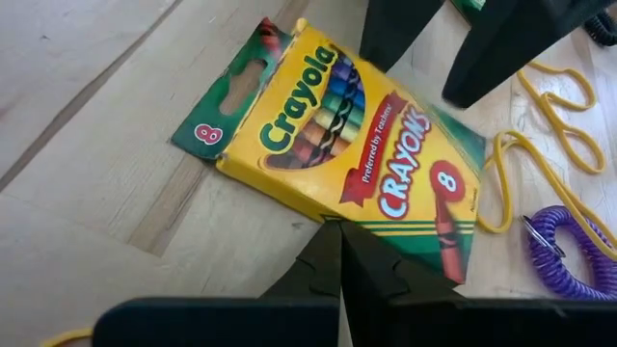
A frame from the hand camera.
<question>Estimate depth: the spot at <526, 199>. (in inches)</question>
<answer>6.3 in</answer>
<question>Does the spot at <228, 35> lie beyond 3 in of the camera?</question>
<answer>yes</answer>
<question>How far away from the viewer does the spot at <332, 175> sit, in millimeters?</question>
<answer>101 mm</answer>
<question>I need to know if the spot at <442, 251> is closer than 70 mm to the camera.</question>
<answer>no</answer>
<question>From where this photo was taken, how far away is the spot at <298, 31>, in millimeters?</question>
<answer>118 mm</answer>
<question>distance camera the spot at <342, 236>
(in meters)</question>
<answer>0.091 m</answer>
